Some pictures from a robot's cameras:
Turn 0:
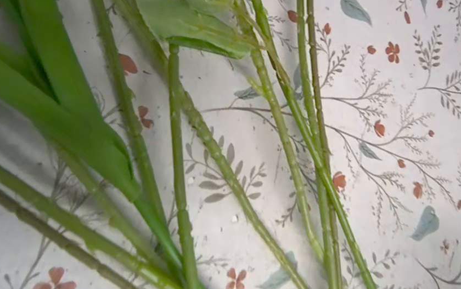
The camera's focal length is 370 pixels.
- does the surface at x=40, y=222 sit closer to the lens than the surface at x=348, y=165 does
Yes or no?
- Yes.
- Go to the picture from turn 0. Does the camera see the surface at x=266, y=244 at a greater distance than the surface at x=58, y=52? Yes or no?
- Yes.
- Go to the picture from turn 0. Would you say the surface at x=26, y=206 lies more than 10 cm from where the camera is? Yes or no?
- Yes.
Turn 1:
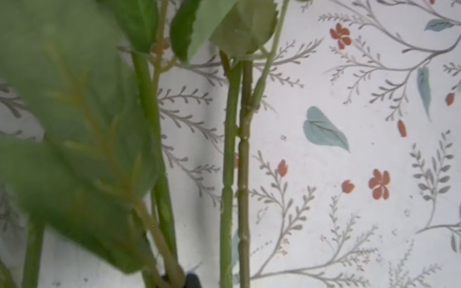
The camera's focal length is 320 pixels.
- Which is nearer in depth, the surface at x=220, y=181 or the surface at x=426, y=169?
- The surface at x=220, y=181, it seems.
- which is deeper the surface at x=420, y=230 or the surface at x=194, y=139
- The surface at x=420, y=230, by depth.
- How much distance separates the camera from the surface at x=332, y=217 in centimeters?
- The camera is 18.1 cm from the surface at x=332, y=217.
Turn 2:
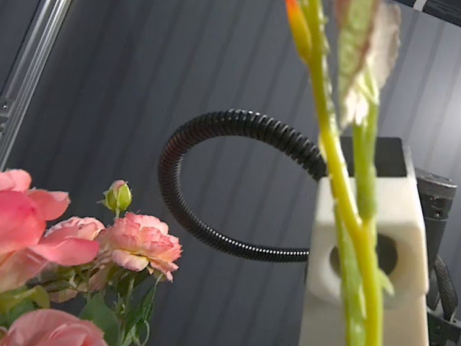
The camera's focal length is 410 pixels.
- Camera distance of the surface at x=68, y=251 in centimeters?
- I'd say 22.8 cm.
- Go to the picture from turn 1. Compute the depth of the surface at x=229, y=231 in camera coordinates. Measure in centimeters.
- The depth is 14.7 cm.
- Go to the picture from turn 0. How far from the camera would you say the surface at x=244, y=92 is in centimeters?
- About 21.5 cm from the camera.
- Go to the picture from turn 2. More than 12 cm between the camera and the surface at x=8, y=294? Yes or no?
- Yes.
